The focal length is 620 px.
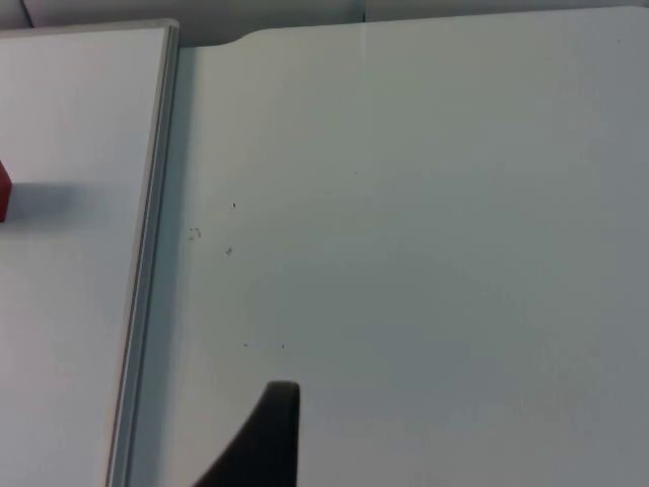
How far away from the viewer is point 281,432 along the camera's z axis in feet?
0.31

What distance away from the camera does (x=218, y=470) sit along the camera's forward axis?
8.5cm

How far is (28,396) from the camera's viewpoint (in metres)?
0.42

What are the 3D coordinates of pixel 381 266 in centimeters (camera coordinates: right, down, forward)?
(4.6, 0.4, 48.6)

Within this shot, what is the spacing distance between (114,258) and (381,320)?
0.22m

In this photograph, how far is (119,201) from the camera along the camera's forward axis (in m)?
0.54

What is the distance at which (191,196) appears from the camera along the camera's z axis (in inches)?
21.57

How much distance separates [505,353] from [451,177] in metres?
0.18

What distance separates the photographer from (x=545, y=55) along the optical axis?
65.1 cm

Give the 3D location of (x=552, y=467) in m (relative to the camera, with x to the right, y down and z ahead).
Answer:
(0.140, 0.126, 0.382)

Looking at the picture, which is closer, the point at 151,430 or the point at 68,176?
the point at 151,430

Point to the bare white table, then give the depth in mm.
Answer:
[426,234], 504 mm

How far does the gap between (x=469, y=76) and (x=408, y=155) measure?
0.14 metres

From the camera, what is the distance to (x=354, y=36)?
27.30 inches

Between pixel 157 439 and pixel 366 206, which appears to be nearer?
pixel 157 439

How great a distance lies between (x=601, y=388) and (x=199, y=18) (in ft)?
1.98

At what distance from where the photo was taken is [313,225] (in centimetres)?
51.7

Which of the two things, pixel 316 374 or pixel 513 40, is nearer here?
pixel 316 374
